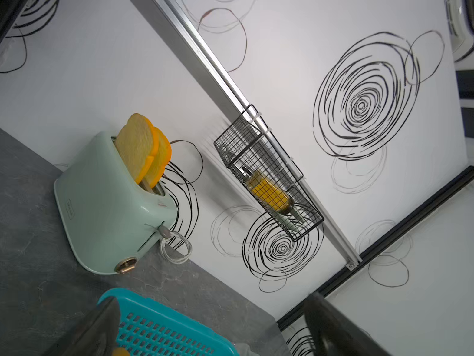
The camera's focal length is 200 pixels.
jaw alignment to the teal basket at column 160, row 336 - Left 0.07 metres / down 0.23 metres.
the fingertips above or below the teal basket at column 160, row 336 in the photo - Above.
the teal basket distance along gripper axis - 0.11 metres.
